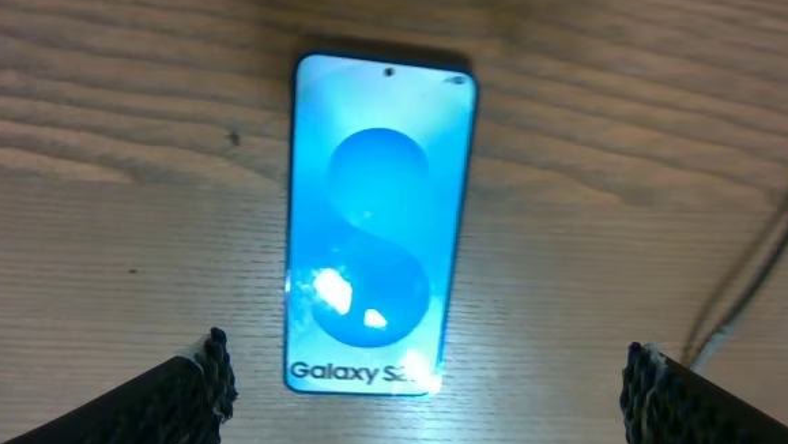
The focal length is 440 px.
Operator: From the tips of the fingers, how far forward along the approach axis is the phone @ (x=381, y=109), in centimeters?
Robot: 10.9cm
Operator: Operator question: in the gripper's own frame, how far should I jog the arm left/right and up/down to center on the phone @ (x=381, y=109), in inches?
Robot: Left 0.8in, up 1.3in
